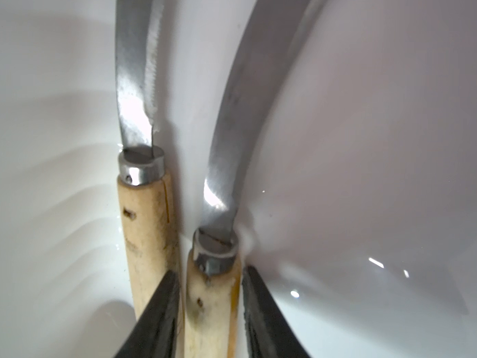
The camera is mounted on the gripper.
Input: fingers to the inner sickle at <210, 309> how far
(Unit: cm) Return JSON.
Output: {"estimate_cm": 1.2}
